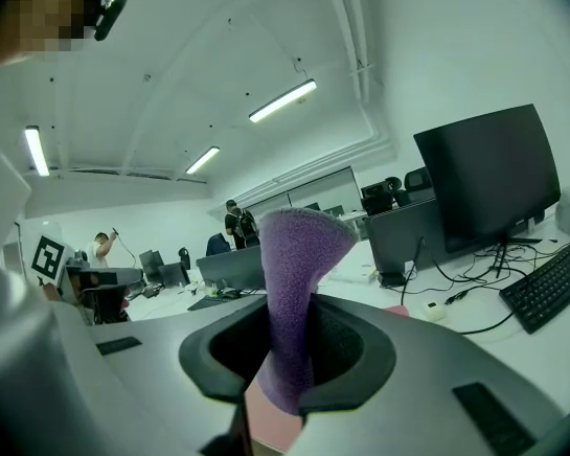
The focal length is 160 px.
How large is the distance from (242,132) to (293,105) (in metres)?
1.337

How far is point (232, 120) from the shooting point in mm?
2814

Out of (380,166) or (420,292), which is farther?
(380,166)

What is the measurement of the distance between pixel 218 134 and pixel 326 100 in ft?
8.180

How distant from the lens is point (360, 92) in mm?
2057

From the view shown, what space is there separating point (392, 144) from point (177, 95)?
4075 millimetres

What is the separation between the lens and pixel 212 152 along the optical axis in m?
2.827

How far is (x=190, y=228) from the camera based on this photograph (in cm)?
416.3

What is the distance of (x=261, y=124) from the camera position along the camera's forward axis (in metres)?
3.146

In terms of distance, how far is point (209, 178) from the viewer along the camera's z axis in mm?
4849

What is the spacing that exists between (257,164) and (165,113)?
2.371m

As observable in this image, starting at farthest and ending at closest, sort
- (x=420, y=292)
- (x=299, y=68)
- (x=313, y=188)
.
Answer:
(x=313, y=188)
(x=299, y=68)
(x=420, y=292)

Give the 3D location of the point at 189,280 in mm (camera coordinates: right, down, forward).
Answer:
(-932, 528, 1407)

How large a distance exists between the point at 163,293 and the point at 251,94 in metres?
3.237

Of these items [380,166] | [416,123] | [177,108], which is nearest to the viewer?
[416,123]

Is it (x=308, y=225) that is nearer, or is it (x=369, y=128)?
(x=308, y=225)

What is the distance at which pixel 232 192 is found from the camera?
4489 millimetres

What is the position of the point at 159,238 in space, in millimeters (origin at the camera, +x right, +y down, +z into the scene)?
(-3082, 314, 3348)

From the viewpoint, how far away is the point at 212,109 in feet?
7.658

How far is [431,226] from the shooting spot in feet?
1.393

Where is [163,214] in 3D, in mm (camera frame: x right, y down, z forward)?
(-3173, -295, 3582)

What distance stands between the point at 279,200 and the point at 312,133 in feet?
6.344

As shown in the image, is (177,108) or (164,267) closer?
(164,267)
